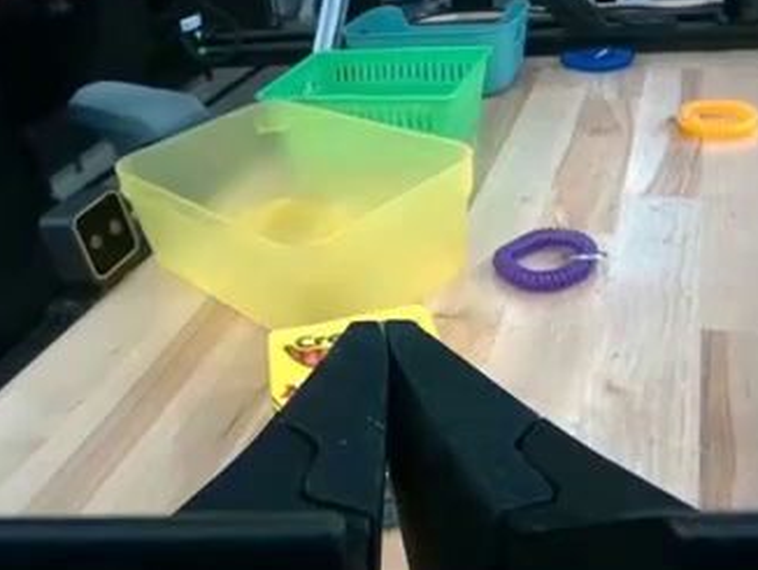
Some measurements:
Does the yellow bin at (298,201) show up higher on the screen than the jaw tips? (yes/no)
yes
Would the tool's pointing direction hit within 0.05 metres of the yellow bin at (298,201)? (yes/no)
no
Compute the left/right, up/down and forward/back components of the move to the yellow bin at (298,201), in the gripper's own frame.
left 0.029 metres, down 0.103 metres, forward 0.390 metres
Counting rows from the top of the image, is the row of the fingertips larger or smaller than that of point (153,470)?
smaller
